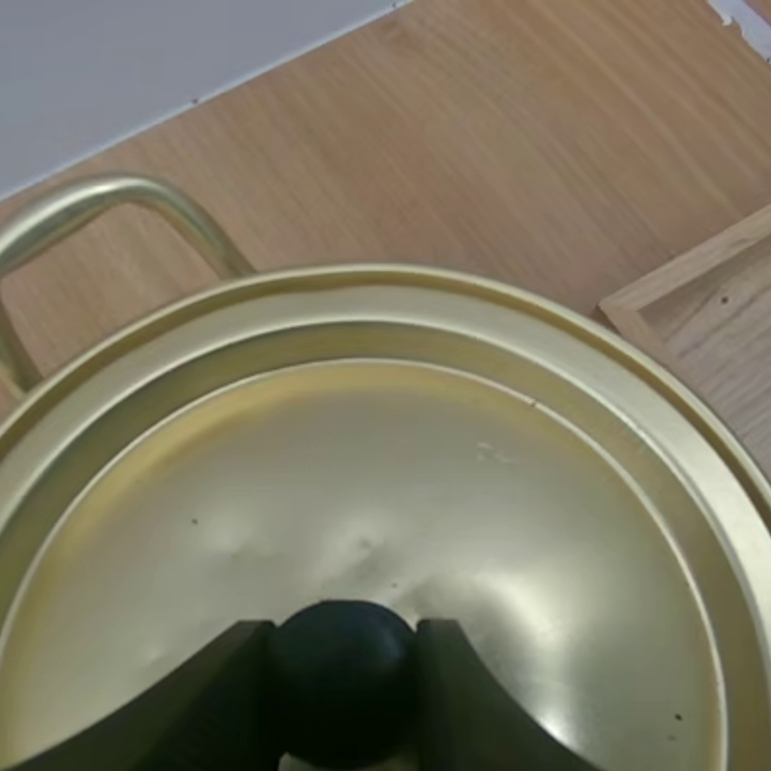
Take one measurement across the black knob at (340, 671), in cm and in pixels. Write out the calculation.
Actual size ≈ 2.5 cm
Endpoints: (340, 601), (340, 768)
Size in the image = 768 - 601 = 167 px
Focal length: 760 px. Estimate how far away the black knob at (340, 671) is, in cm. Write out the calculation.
Depth = focal length × actual size / size in the image = 760 × 2.5 / 167 = 11.4 cm
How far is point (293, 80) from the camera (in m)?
0.265
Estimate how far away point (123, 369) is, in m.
0.150
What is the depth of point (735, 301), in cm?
22.7
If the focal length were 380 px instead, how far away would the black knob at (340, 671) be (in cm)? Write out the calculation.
Depth = focal length × actual size / size in the image = 380 × 2.5 / 167 = 5.7 cm
